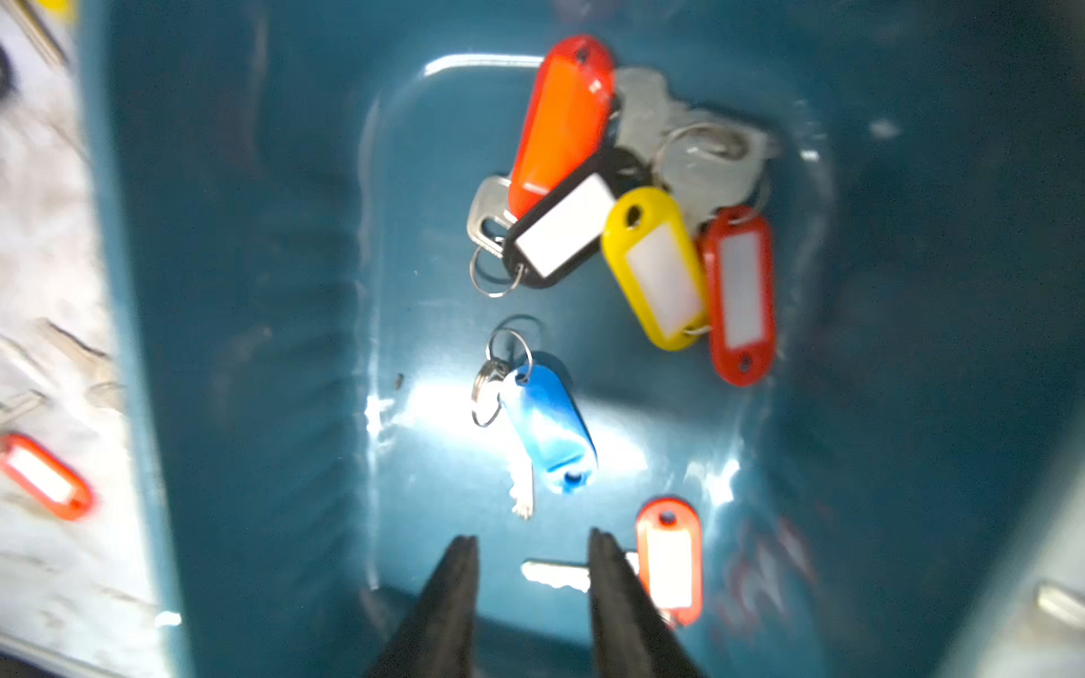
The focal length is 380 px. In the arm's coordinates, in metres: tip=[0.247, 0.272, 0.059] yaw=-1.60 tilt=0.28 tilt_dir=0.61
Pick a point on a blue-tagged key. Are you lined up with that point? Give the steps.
Blue-tagged key: at (546, 429)
Going straight down, the gripper lands at: (557, 463)
Gap right in the image ≈ -0.003 m
Gap up in the image ≈ 0.013 m
Image right, in the arm's axes = (cos(yaw), sin(yaw)) = (cos(-1.60), sin(-1.60)) = (-0.029, -1.000)
Image up, in the arm's axes = (-sin(yaw), cos(yaw)) = (1.000, -0.029)
Move = gap right · image right + gap up · image up = -0.003 · (-0.029, -1.000) + 0.013 · (1.000, -0.029) = (0.013, 0.003) m
Target = tip + move = (0.247, 0.272) + (0.013, 0.003) = (0.260, 0.275) m
Length of the move = √(0.013² + 0.003²) = 0.013 m
Lined up (within 0.02 m)? 0.013 < 0.02, so yes
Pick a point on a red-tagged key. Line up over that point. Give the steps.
Red-tagged key: at (669, 560)
Going straight down, the gripper lands at: (557, 463)
Gap right in the image ≈ 0.041 m
Gap up in the image ≈ -0.032 m
Image right, in the arm's axes = (cos(yaw), sin(yaw)) = (cos(-1.60), sin(-1.60)) = (-0.029, -1.000)
Image up, in the arm's axes = (-sin(yaw), cos(yaw)) = (1.000, -0.029)
Move = gap right · image right + gap up · image up = 0.041 · (-0.029, -1.000) + (-0.032) · (1.000, -0.029) = (-0.033, -0.040) m
Target = tip + move = (0.247, 0.272) + (-0.033, -0.040) = (0.214, 0.232) m
Length of the move = √((-0.033)² + (-0.040)²) = 0.052 m
Lined up to begin with (within 0.02 m)? 0.052 ≥ 0.02, so no
